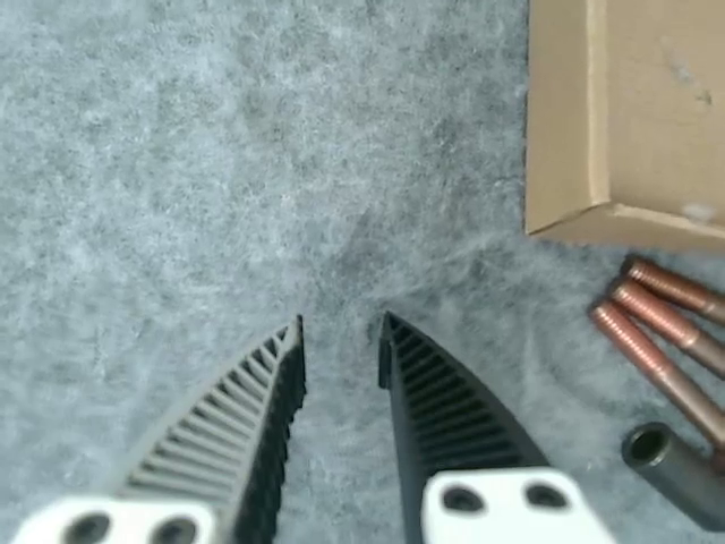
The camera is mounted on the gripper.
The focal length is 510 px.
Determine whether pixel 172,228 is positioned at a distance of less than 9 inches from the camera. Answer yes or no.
Yes.

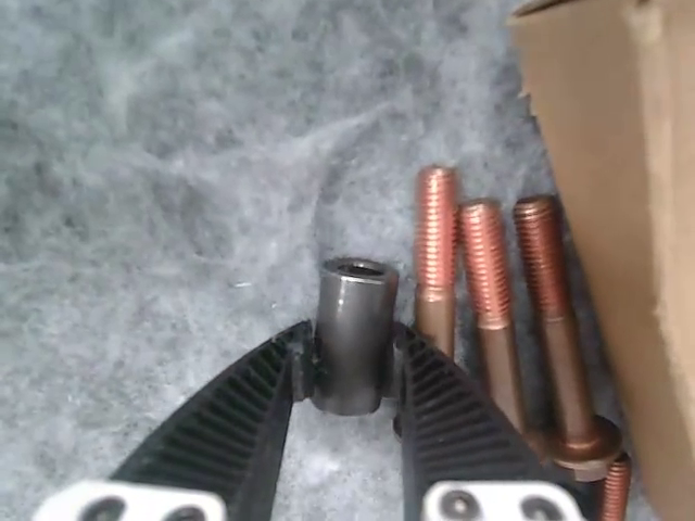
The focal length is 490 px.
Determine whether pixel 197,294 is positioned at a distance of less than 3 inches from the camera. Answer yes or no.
No.

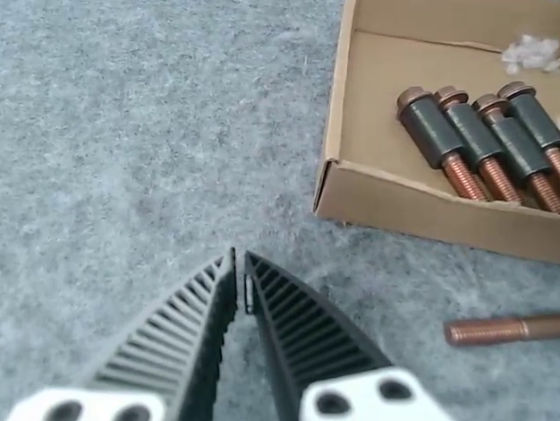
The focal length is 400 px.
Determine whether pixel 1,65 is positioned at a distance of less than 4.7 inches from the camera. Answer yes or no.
No.

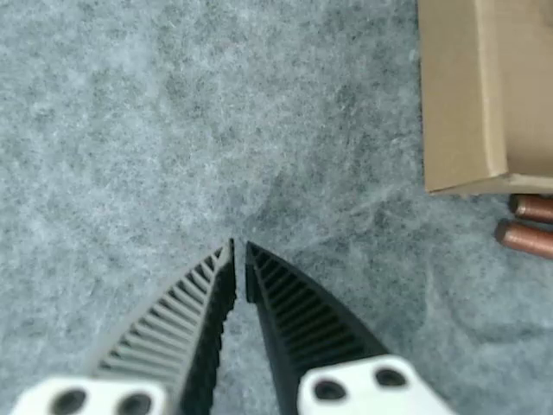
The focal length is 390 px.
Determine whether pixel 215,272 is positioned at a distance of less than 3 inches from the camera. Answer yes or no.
No.

